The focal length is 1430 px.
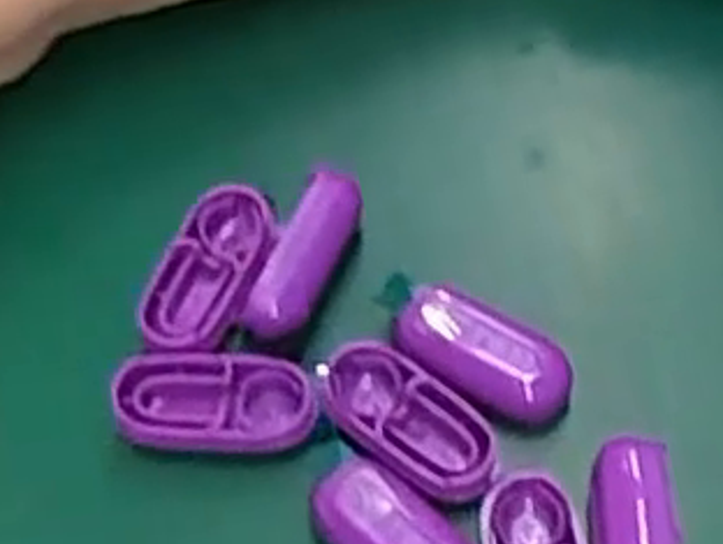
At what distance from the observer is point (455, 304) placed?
0.820ft

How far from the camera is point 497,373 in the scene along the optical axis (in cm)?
24.4

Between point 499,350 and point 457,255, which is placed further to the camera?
point 457,255

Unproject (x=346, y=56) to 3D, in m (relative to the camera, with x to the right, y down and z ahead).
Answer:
(-0.003, -0.044, 0.289)

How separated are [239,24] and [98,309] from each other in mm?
63

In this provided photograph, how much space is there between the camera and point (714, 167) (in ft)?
0.955

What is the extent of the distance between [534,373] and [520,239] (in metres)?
0.058

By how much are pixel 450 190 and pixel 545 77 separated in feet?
0.100

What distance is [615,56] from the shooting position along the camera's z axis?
0.949ft

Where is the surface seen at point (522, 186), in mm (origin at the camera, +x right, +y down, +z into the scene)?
(33, -18, 294)

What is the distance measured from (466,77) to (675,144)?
46mm

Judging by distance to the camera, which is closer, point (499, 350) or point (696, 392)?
point (499, 350)

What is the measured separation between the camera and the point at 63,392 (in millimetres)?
276

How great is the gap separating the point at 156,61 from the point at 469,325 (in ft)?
0.285

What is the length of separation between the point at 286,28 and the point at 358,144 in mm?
28

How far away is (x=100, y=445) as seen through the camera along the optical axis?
0.275m

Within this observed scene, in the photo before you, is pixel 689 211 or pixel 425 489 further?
pixel 689 211

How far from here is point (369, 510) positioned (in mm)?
234

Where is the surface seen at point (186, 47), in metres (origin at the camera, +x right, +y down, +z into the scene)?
(-0.035, -0.045, 0.287)

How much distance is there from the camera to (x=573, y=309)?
0.971ft

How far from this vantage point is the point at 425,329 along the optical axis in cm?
24.9
